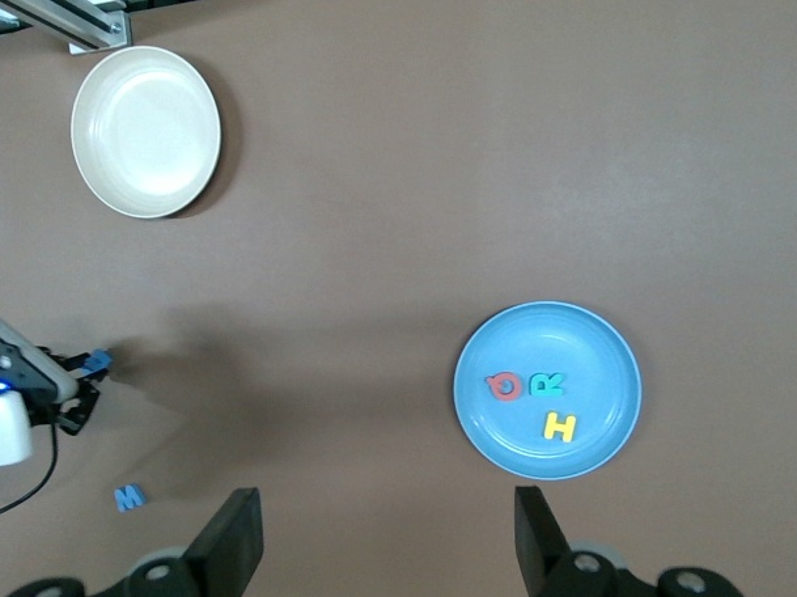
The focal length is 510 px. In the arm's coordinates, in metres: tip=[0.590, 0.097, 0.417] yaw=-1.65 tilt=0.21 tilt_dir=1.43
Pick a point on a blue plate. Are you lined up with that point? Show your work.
Blue plate: pixel (547, 386)
Going straight down, the gripper lands at: (483, 333)
Error right in the picture ≈ 0.070 m
Error up in the picture ≈ -0.060 m
Picture right, in the arm's axes = (cos(yaw), sin(yaw)) = (cos(-1.65), sin(-1.65)) = (-0.079, -0.997)
Picture up, in the arm's axes = (-sin(yaw), cos(yaw)) = (0.997, -0.079)
Move = error right × picture right + error up × picture up = 0.070 × (-0.079, -0.997) + (-0.060) × (0.997, -0.079) = (-0.065, -0.065) m
Goal = tip + move = (0.590, 0.097) + (-0.065, -0.065) = (0.525, 0.032) m
Length of the move = √((-0.065)² + (-0.065)²) = 0.092 m
Lined up (within 0.02 m)? 0.092 ≥ 0.02, so no
